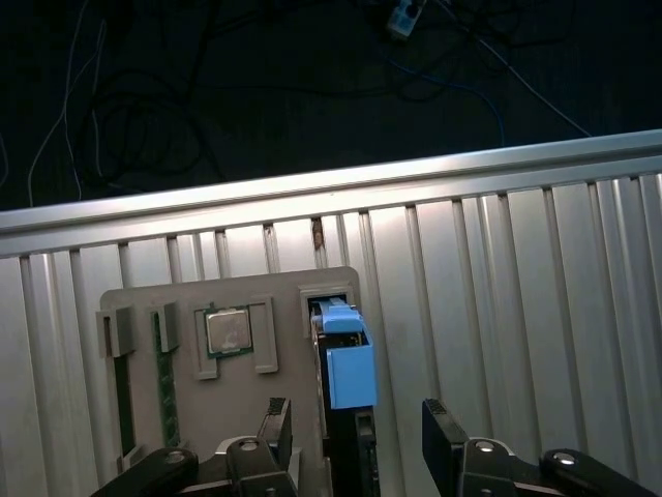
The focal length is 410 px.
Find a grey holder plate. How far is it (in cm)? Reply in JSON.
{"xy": [238, 413], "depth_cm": 32.5}
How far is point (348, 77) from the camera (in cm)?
118.8
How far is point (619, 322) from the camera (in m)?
0.348
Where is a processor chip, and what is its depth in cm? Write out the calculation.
Position in the image: (229, 331)
Endpoints: (226, 310), (230, 353)
Size in the image = sqrt((230 - 226)**2 + (353 - 310)**2) = 43 px
True size ~ 3.4 cm
Depth = focal length * true size / size in the image = 410 * 3.4 / 43 = 32.4 cm
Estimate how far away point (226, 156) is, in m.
1.170
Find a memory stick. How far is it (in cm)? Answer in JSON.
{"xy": [162, 374], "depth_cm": 30.6}
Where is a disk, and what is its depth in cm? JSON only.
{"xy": [345, 378], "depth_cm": 17.8}
